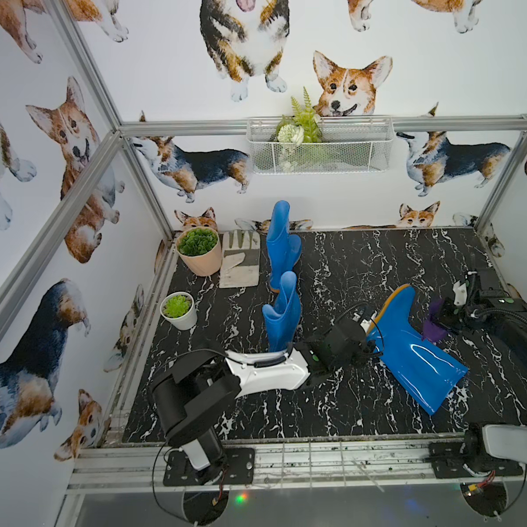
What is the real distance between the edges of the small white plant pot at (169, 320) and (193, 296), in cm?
9.0
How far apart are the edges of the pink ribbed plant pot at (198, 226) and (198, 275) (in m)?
0.161
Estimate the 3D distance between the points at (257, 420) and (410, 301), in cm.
53.9
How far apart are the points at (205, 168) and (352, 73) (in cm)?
53.3
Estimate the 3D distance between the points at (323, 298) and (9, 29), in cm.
93.0
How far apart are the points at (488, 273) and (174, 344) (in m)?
0.844
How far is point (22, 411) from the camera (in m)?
0.618
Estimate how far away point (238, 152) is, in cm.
102.5
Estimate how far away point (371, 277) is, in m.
1.108
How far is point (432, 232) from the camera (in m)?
1.237
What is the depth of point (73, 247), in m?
0.763
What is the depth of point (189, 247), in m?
1.042
